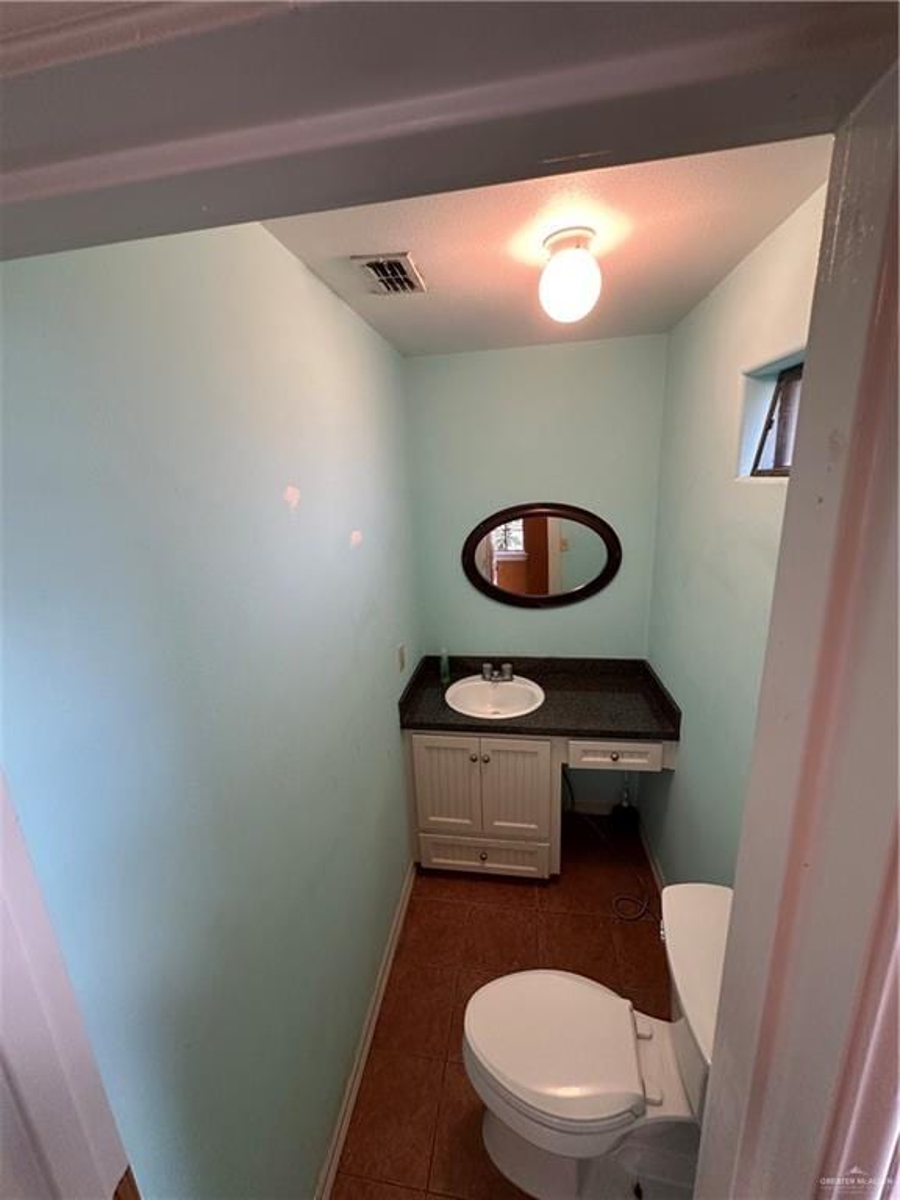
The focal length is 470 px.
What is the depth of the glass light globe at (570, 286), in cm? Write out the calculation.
Edge pixels: (570, 247), (570, 325)
Physical span ≈ 19.0 cm
Apparent span = 325 − 247 = 78 px
Depth = focal length × physical span ÷ apparent span = 470 × 19.0 ÷ 78 = 114.5 cm
